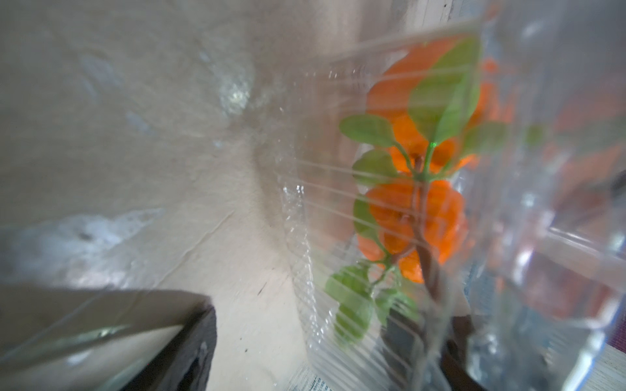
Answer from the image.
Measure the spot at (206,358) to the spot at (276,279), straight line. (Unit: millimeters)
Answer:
60 millimeters.
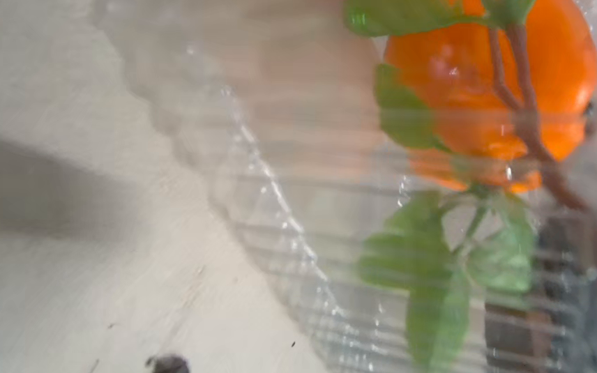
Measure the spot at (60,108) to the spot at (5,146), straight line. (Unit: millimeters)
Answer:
10 millimeters.
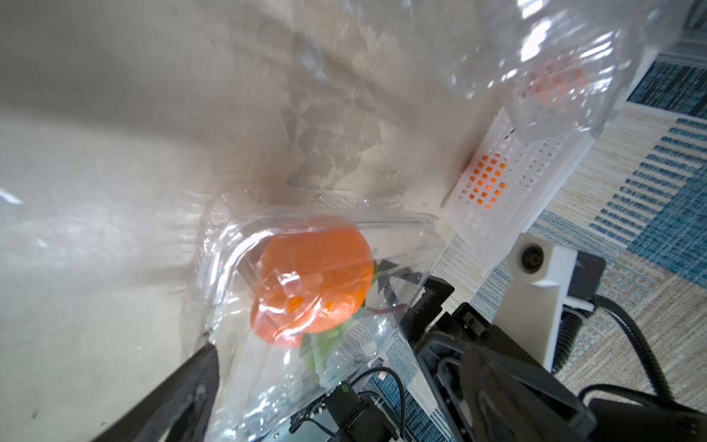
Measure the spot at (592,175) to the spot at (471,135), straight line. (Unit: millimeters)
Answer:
329 millimeters.
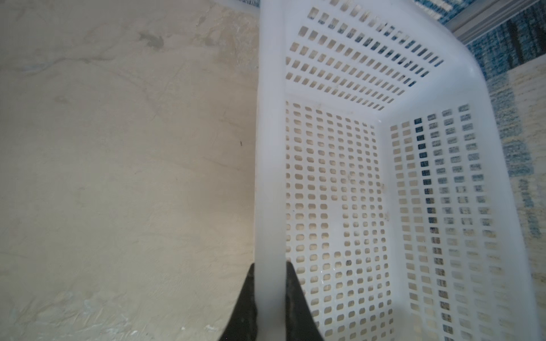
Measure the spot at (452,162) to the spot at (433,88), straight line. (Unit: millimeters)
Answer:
86 millimeters.
